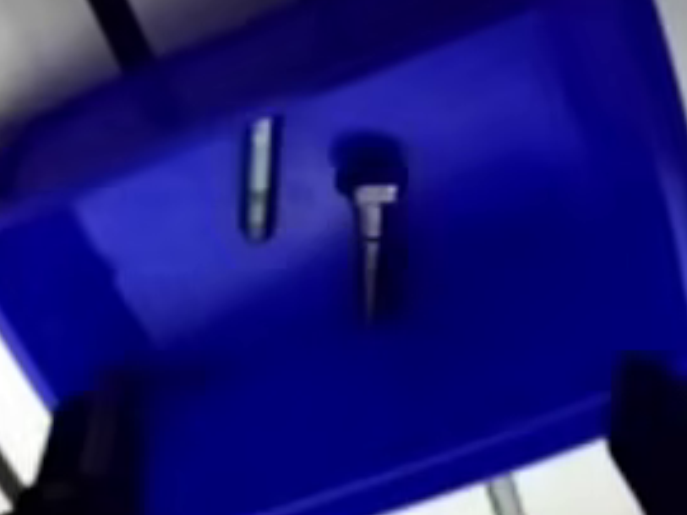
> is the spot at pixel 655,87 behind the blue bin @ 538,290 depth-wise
nope
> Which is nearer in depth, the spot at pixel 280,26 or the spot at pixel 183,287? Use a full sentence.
Weighing the spot at pixel 280,26 against the spot at pixel 183,287 for camera distance, the nearer is the spot at pixel 280,26.
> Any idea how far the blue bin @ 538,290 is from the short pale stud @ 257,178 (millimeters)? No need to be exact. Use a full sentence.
The distance from the blue bin @ 538,290 to the short pale stud @ 257,178 is 80 millimetres.
